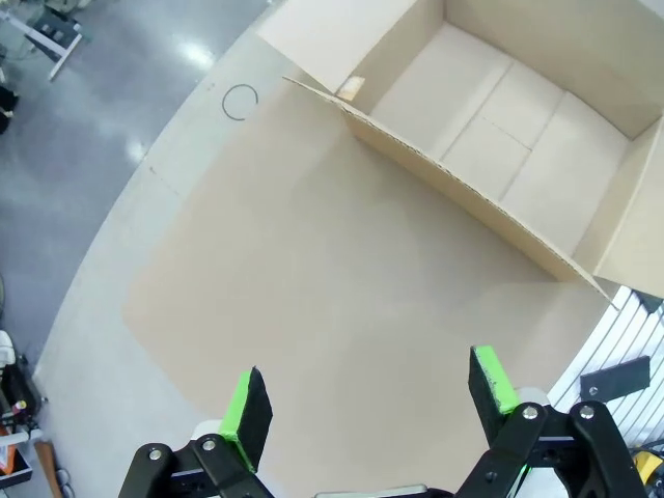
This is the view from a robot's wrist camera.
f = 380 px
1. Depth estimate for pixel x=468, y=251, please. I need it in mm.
462mm.
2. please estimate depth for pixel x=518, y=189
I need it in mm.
453mm.
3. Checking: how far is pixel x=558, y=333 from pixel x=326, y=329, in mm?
311mm.
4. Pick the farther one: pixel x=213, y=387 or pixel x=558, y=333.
Pixel x=213, y=387.
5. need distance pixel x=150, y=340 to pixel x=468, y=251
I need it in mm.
510mm.
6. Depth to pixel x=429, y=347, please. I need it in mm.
461mm.
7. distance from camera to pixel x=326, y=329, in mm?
496mm.
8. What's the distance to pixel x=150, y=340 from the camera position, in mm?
568mm.
